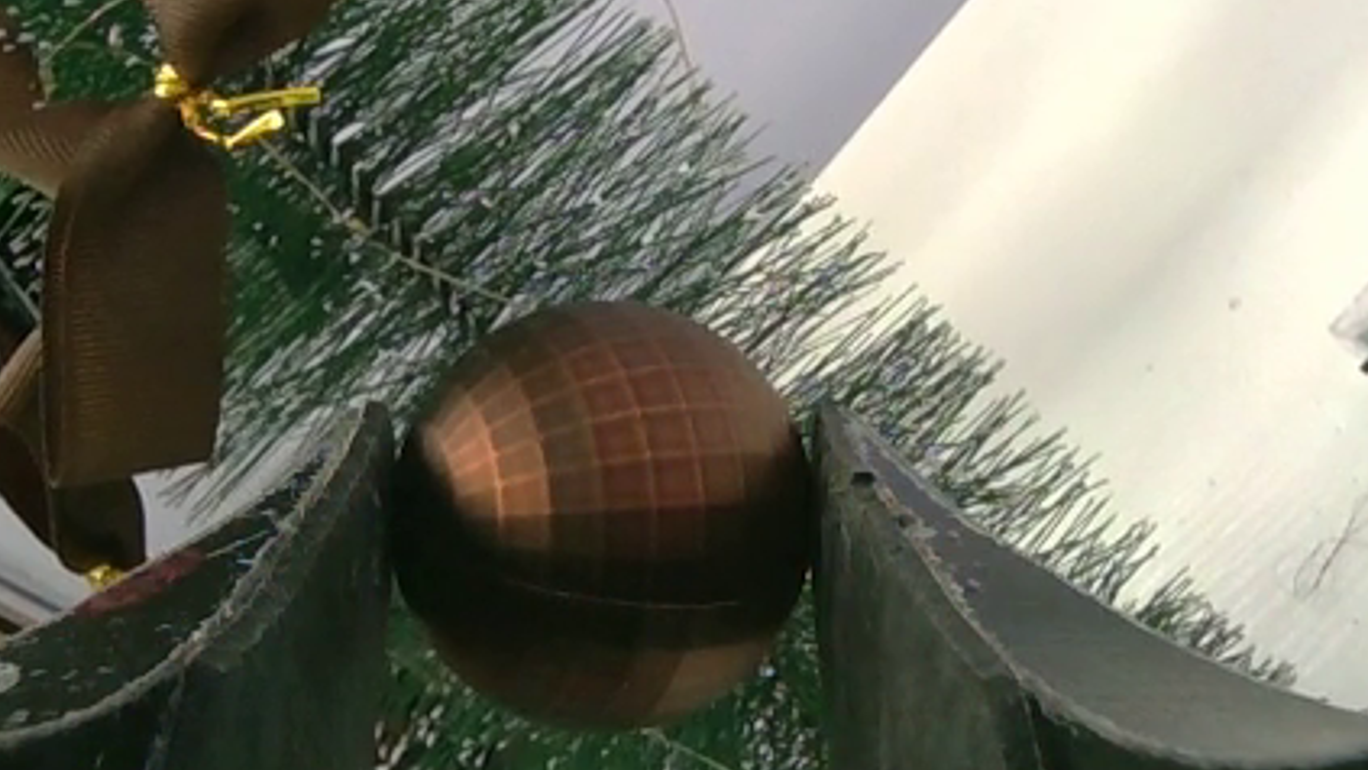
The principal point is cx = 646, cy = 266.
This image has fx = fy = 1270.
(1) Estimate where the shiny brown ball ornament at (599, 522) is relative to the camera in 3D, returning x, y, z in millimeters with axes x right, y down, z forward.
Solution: (-4, 24, 120)
